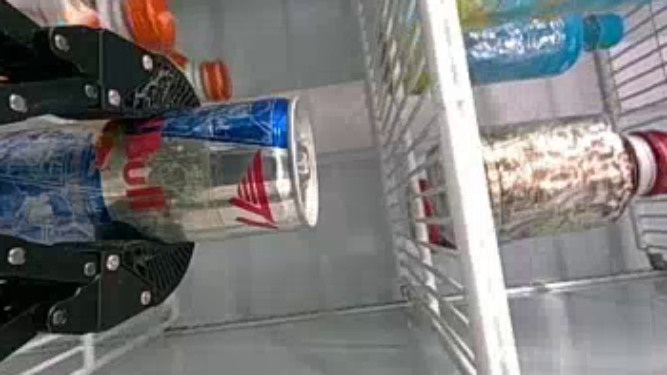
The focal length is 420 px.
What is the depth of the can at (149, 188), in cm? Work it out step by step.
True span ≈ 4.3 cm
Endpoints: (141, 120), (156, 239)
Span in pixels = √((156 − 141)² + (239 − 120)²) = 120 px
Distance from the camera = focal length × true span ÷ span in pixels = 420 × 4.3 ÷ 120 = 15.1 cm
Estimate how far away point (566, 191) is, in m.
0.208
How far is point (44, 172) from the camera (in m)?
0.148
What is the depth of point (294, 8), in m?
0.533
